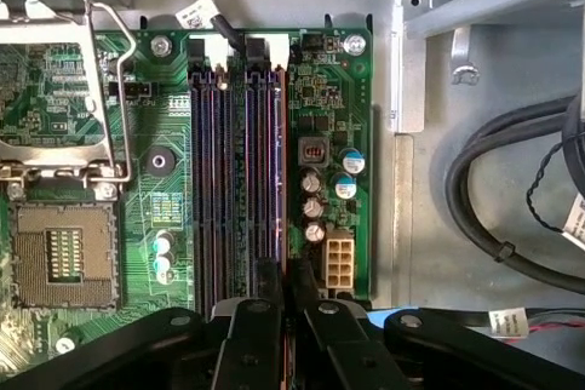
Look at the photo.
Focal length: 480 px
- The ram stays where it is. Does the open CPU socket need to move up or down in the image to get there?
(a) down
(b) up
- b
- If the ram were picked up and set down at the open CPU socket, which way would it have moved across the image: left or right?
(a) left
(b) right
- a
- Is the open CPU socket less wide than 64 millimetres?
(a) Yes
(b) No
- a
